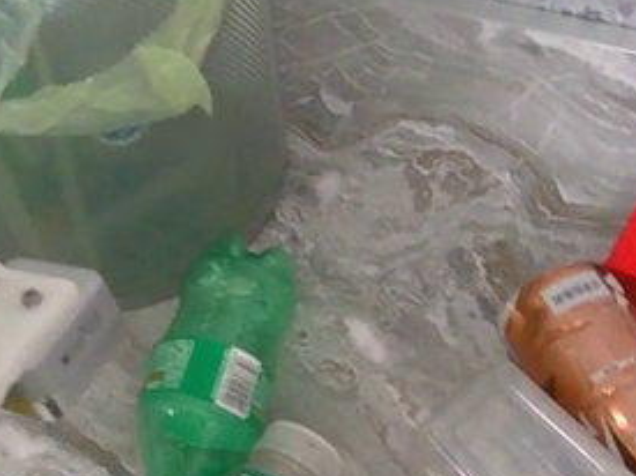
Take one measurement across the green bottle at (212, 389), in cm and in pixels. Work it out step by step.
Actual size ≈ 6.1 cm
Endpoints: (146, 372), (269, 405)
Apparent size = √((269 - 146)² + (405 - 372)²) = 127 px
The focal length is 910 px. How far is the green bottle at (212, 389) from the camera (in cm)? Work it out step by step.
Distance from the camera = focal length × actual size / apparent size = 910 × 6.1 / 127 = 43.7 cm
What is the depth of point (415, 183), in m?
0.535
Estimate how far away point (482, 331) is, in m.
0.471
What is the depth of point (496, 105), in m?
0.556
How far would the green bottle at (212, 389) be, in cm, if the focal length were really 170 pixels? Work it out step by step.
Distance from the camera = focal length × actual size / apparent size = 170 × 6.1 / 127 = 8.2 cm
